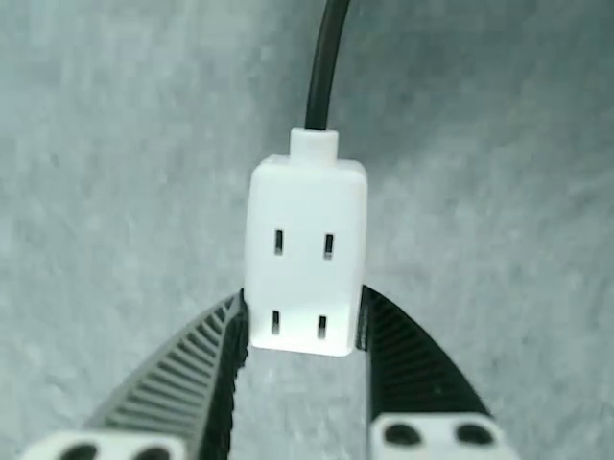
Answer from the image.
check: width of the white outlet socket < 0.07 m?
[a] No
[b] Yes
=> [b]
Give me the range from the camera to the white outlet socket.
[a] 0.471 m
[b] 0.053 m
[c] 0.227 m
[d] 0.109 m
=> [d]
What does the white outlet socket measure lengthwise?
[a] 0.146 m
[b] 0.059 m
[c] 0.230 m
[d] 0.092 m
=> [b]
